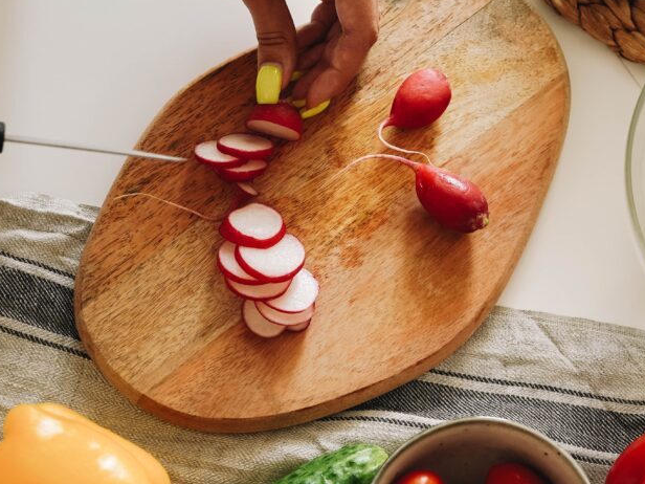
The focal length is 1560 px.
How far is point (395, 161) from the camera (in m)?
0.72
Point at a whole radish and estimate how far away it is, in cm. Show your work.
Location: (445, 196)
Opposite edges: (371, 154), (488, 223)
Size in the image = √((488 − 371)² + (223 − 154)²) = 136 px
Actual size ≈ 6.0 cm
Distance = focal length × actual size ÷ size in the image = 1560 × 6.0 ÷ 136 = 68.8 cm
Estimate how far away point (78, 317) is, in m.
0.69
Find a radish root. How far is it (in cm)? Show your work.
Location: (170, 203)
Opposite edges: (114, 197), (223, 218)
Size in the image = √((223 − 114)² + (218 − 197)²) = 111 px
Actual size ≈ 5.0 cm
Distance = focal length × actual size ÷ size in the image = 1560 × 5.0 ÷ 111 = 70.3 cm
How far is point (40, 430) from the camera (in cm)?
64.8
